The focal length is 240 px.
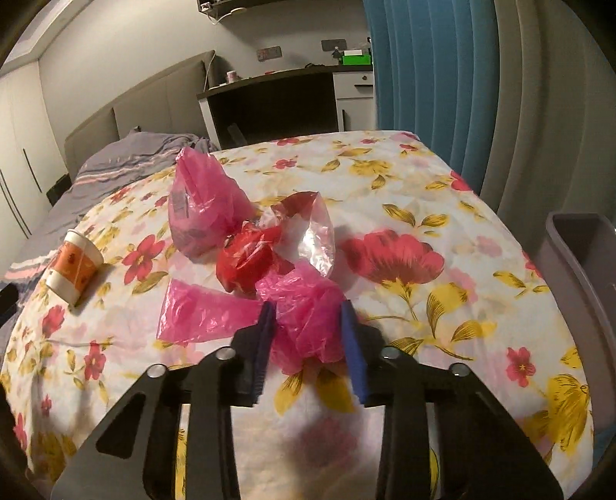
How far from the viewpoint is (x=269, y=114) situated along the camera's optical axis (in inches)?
50.29

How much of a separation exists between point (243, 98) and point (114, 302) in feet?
4.758

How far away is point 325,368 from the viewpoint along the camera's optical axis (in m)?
0.130

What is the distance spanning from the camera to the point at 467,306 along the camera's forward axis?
0.141m

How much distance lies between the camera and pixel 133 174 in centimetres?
98.7

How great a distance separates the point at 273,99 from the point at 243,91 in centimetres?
20.6

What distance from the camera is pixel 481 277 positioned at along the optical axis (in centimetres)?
15.5

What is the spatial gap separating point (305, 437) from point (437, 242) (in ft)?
0.605

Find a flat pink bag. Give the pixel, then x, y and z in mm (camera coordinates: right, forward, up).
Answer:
[200,312], at (-56, 115, -32)

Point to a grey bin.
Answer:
(578, 262)

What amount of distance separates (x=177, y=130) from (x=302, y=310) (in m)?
1.677

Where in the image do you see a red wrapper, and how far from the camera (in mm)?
(250, 258), 155 mm

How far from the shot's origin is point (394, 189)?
26.3cm

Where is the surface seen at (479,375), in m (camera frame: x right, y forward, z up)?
(0.107, 0.103, -0.077)

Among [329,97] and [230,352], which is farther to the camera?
[329,97]

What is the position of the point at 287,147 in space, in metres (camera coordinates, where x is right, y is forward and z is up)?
(-0.036, 0.420, 0.197)

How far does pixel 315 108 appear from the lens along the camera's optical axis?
3.787 feet

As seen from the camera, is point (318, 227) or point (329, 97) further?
point (329, 97)

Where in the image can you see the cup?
(75, 265)

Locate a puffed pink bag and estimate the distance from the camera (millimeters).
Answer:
(200, 208), 178 millimeters

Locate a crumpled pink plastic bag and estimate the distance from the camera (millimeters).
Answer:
[308, 319], 108 millimeters

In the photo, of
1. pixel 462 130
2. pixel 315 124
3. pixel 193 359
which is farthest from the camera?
pixel 315 124

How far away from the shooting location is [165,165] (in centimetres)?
97.7
